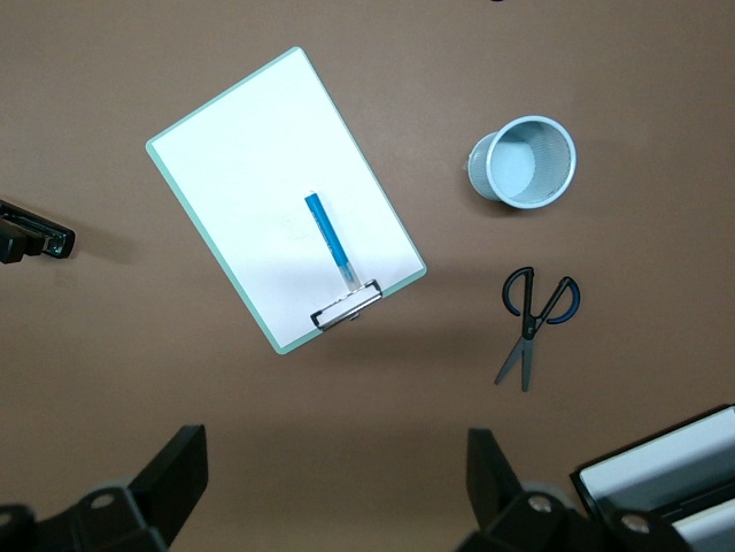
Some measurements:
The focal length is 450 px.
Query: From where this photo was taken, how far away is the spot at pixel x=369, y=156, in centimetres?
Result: I'd say 53.4 cm.
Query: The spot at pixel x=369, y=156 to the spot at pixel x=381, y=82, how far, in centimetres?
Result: Around 8.7 cm.
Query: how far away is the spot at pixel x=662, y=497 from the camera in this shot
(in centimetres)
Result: Its depth is about 58.4 cm.
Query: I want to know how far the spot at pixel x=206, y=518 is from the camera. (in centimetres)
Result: The camera is 62.1 cm from the spot at pixel x=206, y=518.
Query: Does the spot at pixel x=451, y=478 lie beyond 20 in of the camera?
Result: yes
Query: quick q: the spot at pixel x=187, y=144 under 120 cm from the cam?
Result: yes
